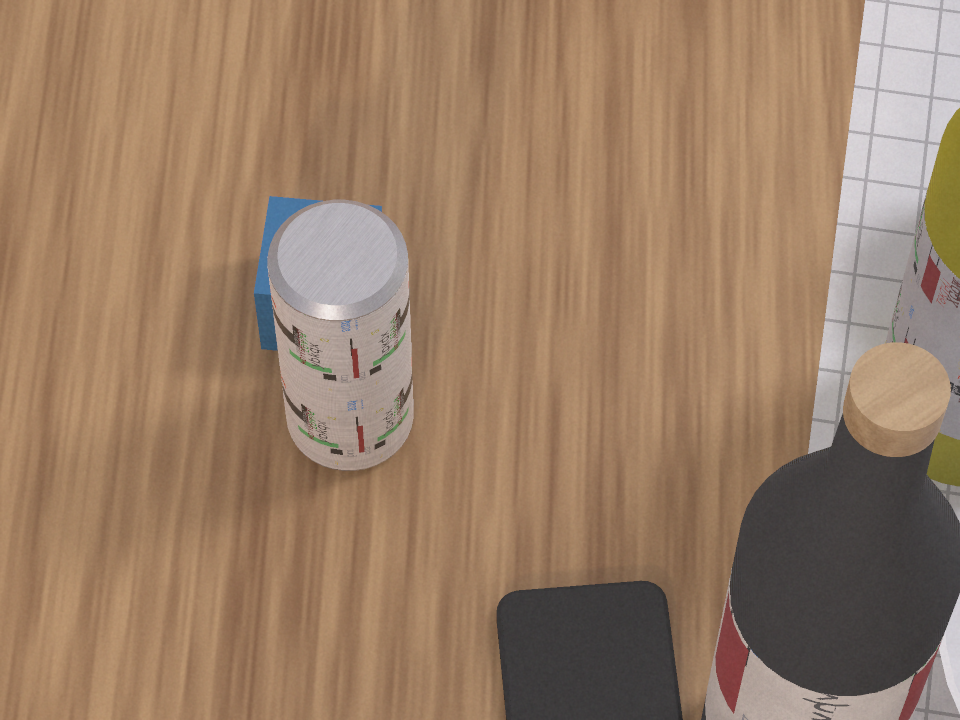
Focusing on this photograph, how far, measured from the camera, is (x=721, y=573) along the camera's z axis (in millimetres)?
1118

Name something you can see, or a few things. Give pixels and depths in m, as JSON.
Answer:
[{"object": "bottle", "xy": [845, 562], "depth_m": 0.877}]

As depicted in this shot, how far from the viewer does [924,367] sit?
32.32 inches

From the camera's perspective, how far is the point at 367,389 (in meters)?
1.077

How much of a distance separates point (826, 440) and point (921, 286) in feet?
0.403

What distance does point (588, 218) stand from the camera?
120.0cm

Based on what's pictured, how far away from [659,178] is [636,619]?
0.215 meters

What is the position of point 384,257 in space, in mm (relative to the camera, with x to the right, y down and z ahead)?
(-36, -38, 1034)

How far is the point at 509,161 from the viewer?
3.982 feet

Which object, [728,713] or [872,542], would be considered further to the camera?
[728,713]

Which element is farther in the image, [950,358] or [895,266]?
[895,266]

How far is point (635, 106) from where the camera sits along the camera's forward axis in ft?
4.029

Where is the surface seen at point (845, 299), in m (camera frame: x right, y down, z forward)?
(0.157, -0.026, 1.180)

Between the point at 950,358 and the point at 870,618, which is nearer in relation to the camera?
the point at 870,618

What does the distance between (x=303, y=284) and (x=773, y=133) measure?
11.22 inches

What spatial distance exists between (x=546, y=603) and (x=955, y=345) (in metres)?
0.194

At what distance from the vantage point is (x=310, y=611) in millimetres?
1109

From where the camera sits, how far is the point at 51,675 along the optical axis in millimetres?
1096
